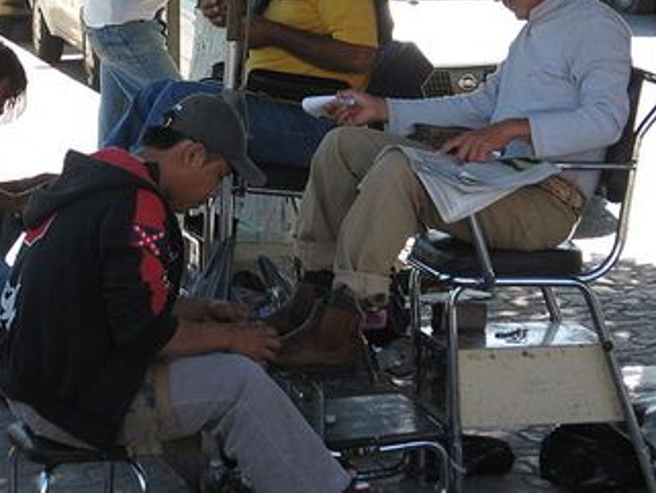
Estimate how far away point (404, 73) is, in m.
6.816
